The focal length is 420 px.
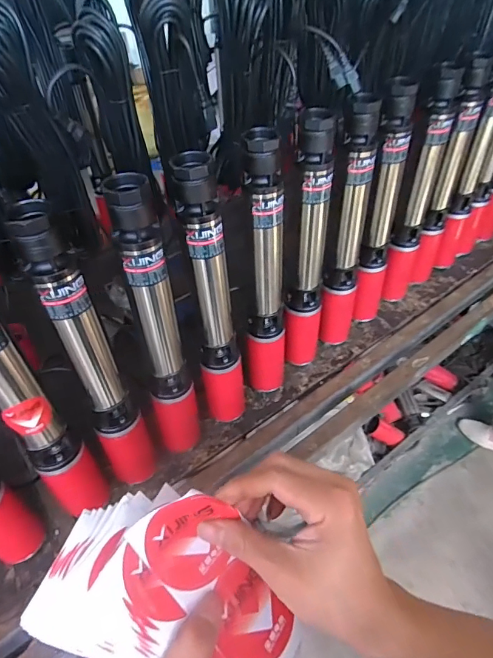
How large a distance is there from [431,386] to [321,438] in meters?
1.265

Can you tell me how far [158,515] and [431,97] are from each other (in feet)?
2.823

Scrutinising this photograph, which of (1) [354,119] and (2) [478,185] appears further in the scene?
(2) [478,185]

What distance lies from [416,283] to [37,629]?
44.15 inches

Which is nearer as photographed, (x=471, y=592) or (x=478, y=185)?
(x=478, y=185)

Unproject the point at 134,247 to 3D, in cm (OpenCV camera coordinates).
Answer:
(-13.8, -10.0, 51.9)

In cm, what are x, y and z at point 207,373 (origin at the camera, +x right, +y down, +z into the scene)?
(-7.1, 8.0, 76.7)

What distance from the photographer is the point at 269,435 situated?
84.3cm

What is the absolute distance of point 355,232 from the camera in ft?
2.700

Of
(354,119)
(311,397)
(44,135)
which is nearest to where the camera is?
(44,135)

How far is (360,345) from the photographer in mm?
1016

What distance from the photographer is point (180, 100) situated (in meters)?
0.675

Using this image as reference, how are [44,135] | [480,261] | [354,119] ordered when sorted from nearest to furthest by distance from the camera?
[44,135]
[354,119]
[480,261]

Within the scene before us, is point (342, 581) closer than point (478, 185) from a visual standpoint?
Yes

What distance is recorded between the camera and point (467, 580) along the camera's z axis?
1383 mm

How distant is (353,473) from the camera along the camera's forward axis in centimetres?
152.4

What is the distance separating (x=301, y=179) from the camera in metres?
0.675

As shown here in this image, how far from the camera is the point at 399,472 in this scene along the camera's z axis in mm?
1648

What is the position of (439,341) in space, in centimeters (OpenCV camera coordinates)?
(47.1, 3.0, 102.9)

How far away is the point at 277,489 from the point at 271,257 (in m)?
0.486

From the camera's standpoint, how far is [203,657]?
0.251 meters

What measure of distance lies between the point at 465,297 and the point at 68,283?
40.68 inches

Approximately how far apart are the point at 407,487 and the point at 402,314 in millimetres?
885
